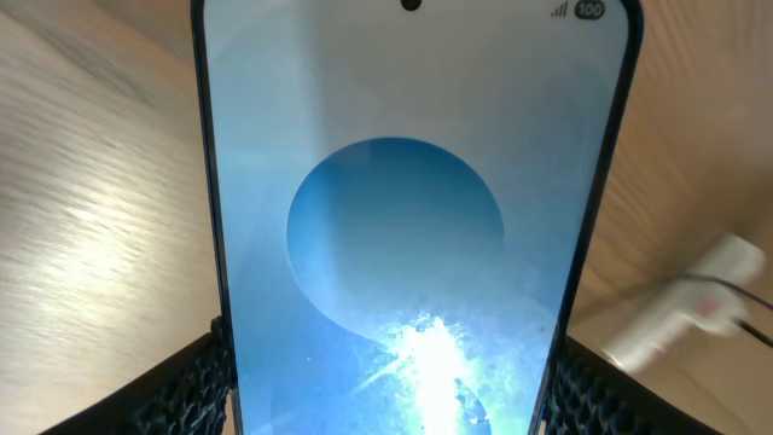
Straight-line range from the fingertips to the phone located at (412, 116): 6 centimeters.
